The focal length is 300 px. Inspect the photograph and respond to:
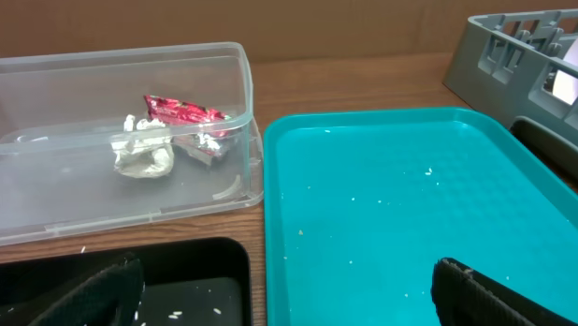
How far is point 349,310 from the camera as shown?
225mm

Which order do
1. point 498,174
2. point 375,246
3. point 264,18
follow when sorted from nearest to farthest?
point 375,246 → point 498,174 → point 264,18

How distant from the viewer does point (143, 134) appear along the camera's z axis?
228 mm

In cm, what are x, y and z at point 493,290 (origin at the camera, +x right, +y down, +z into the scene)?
(4.8, 3.0, 7.1)

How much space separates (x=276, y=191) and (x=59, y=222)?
0.682 ft

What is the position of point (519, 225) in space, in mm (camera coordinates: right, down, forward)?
(216, 58, 282)

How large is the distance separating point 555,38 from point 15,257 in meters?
0.77

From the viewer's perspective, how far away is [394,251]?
263mm

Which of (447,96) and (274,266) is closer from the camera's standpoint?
(274,266)

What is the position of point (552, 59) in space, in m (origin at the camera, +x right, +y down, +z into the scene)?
(0.293, -0.115, 0.334)

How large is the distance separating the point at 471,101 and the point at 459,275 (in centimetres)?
45.1

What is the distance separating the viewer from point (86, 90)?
0.37 m

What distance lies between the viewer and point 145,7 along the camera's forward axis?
0.52m

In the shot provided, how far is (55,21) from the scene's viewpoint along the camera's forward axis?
20.74 inches

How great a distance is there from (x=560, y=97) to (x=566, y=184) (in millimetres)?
95

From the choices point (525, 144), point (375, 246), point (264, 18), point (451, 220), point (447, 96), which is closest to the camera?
point (375, 246)

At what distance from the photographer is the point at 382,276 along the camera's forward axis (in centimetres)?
24.5

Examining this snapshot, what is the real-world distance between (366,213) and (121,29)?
1.765 ft

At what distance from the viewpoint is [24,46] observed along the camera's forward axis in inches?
21.74

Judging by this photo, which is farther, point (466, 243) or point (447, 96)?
point (447, 96)

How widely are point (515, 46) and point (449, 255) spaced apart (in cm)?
29.3

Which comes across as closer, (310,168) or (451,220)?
(451,220)

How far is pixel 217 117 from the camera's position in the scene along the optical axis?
35.7 cm
